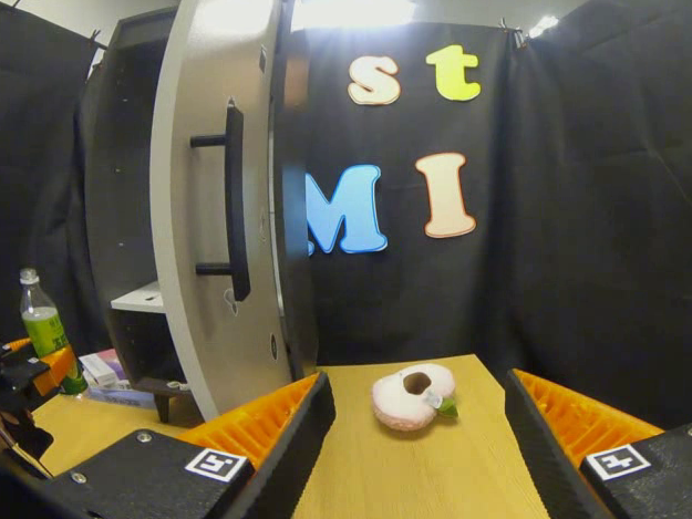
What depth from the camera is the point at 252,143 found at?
405 millimetres

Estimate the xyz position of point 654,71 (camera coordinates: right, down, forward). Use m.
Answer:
(0.621, -0.432, 0.418)

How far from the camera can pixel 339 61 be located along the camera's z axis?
101.1 cm

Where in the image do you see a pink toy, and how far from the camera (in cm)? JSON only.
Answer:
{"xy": [412, 396], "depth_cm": 68.4}

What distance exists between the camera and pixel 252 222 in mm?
412

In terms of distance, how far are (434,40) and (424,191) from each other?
0.637 m

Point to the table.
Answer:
[395, 497]

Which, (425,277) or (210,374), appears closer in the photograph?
(210,374)

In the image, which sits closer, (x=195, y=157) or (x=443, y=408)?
(x=195, y=157)

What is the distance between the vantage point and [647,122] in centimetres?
48.3

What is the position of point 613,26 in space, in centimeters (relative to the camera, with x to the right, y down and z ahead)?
(61.0, -62.7, 48.0)

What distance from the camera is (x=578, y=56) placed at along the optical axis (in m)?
0.632

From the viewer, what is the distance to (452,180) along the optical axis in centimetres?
100.7

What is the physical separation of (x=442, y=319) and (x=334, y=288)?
0.342 metres

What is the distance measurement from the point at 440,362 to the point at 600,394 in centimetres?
47.8

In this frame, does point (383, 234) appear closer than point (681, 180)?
No

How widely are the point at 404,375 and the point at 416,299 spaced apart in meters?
0.356

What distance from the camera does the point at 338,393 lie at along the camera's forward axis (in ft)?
2.832

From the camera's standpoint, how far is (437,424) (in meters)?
0.687
